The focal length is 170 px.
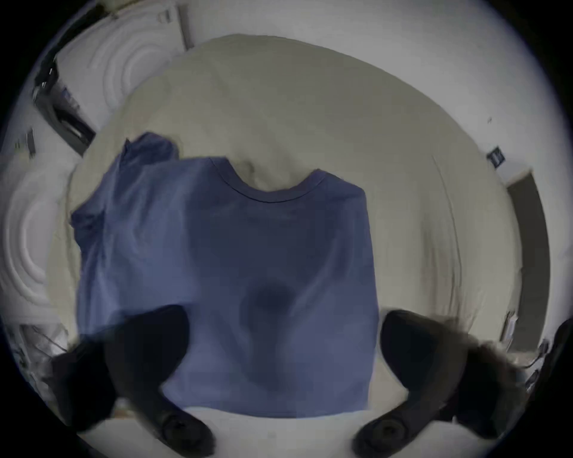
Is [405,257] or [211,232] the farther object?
[405,257]

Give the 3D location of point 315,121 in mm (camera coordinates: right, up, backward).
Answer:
(40, 153, -206)

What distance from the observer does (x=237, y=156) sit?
17.3 cm

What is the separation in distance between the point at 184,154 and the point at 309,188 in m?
0.152

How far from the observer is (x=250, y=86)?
21.6 cm

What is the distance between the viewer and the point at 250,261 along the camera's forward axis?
0.127 metres

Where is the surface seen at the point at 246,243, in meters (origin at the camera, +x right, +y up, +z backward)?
(-0.032, -0.011, -0.129)

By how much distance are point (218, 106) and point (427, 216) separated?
0.351 m

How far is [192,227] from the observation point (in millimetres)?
122

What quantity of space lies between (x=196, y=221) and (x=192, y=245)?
0.020 meters

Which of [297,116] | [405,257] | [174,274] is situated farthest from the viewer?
[297,116]

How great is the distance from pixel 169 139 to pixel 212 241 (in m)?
0.167

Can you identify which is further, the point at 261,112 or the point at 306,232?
the point at 261,112

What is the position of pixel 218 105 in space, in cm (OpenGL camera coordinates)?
(-10.2, 18.6, -19.4)

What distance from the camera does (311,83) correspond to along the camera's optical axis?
240mm

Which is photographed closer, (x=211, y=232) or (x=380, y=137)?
(x=211, y=232)

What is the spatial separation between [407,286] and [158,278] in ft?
0.858

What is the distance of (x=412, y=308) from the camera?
16.1 cm

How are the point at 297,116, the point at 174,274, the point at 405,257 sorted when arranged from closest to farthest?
the point at 174,274
the point at 405,257
the point at 297,116

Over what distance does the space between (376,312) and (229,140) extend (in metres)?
0.243

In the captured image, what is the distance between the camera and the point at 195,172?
0.132 meters

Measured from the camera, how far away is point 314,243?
140 millimetres

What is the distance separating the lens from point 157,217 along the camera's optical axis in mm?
121
